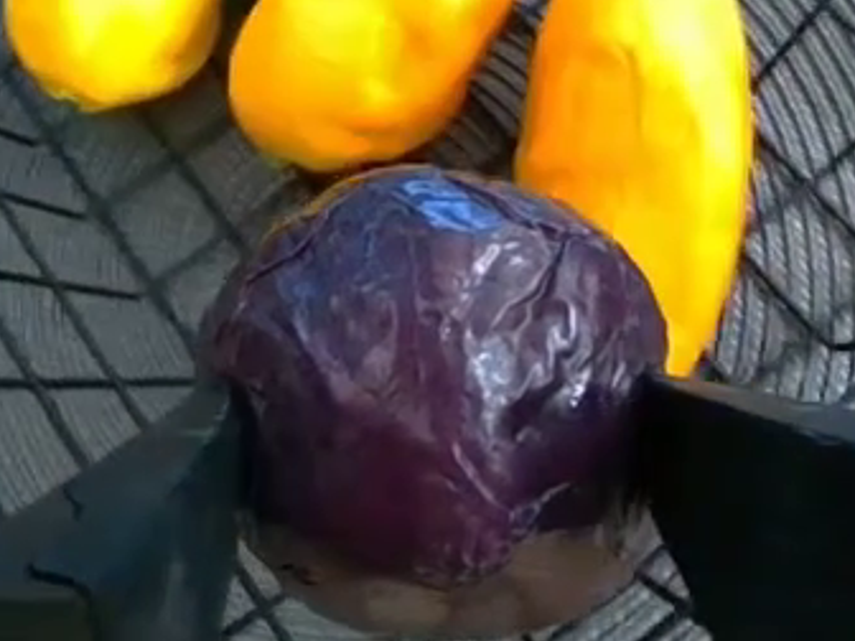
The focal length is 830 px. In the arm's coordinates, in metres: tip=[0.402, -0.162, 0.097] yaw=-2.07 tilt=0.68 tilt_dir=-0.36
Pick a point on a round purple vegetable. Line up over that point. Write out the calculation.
Round purple vegetable: at (431, 410)
Where the gripper would land: (444, 412)
Offset right in the image ≈ -0.001 m
Offset up in the image ≈ -0.003 m
Image right, in the arm's axes = (cos(yaw), sin(yaw)) = (cos(-2.07), sin(-2.07)) = (-0.479, -0.878)
Image up, in the arm's axes = (-sin(yaw), cos(yaw)) = (0.878, -0.479)
Move = offset right · image right + offset up · image up = -0.001 · (-0.479, -0.878) + (-0.003) · (0.878, -0.479) = (-0.002, 0.002) m
New position = tip + move = (0.402, -0.162) + (-0.002, 0.002) = (0.400, -0.160) m
Distance to move = √((-0.002)² + 0.002²) = 0.003 m
Lined up already (within 0.02 m)? 0.003 < 0.02, so yes
